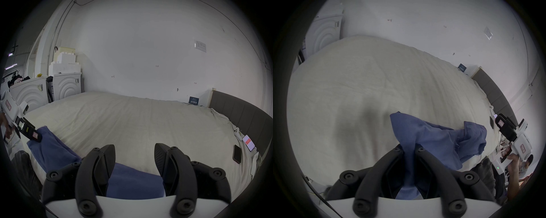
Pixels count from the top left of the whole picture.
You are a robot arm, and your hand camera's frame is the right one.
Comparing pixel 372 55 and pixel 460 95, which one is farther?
pixel 460 95

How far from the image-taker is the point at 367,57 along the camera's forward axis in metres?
0.305

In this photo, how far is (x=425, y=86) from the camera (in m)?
0.332

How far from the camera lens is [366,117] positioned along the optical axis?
0.176 m

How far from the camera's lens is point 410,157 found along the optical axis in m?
0.089

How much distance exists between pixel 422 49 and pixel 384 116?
3.544ft

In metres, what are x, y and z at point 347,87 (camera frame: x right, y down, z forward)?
(-0.187, -0.066, 0.192)

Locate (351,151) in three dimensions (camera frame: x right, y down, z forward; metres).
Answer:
(-0.120, 0.087, 0.124)

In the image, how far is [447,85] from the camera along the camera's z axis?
432 millimetres

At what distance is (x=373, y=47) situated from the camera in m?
0.400

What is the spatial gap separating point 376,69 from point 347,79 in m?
0.121

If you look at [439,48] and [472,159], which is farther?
[439,48]

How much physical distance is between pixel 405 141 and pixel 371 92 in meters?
0.180

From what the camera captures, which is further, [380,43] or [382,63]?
[380,43]

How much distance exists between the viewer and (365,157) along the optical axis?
130mm

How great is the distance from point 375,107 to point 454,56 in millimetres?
1329

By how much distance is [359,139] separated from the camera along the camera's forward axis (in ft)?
0.472
